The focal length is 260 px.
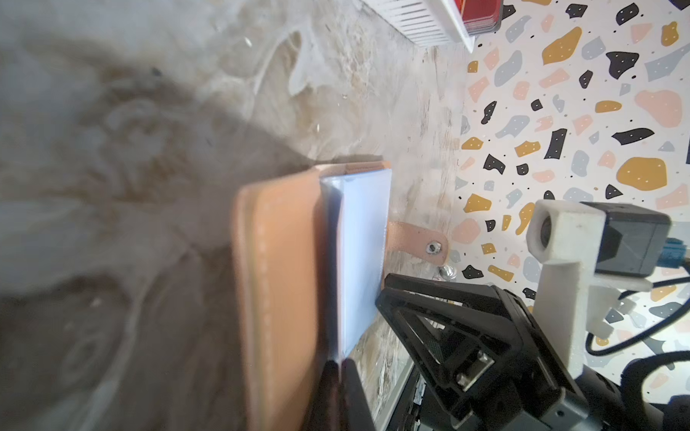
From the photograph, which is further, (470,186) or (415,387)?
(470,186)

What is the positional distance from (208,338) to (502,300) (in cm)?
18.2

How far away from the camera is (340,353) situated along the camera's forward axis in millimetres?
108

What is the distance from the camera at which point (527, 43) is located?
19.48 inches

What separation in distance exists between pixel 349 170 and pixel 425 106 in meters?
0.164

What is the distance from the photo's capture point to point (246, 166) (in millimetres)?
78

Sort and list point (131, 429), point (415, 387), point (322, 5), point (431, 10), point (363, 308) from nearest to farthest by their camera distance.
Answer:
1. point (131, 429)
2. point (322, 5)
3. point (431, 10)
4. point (363, 308)
5. point (415, 387)

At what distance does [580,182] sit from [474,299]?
0.474 m

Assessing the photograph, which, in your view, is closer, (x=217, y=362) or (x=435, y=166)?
(x=217, y=362)

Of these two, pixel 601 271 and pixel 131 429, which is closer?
pixel 131 429

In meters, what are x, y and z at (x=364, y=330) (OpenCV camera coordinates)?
(0.012, 0.069, 0.160)

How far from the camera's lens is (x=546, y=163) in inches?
19.90

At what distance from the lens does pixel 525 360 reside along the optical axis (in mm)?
138

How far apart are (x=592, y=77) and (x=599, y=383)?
0.519 m

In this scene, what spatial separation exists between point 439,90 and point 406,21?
17.2cm

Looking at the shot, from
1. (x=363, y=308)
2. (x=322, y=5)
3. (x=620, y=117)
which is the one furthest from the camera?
(x=620, y=117)

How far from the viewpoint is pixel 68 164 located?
0.045 metres

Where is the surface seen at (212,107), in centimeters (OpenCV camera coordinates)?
(-3.5, -2.6, 6.8)

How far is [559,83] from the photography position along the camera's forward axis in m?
0.482

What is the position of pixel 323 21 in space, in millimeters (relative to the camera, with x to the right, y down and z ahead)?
(-9, -71, 105)

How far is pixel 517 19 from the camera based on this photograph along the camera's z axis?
49.6 cm

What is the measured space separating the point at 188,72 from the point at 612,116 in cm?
64.6

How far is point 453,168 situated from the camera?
46.6cm
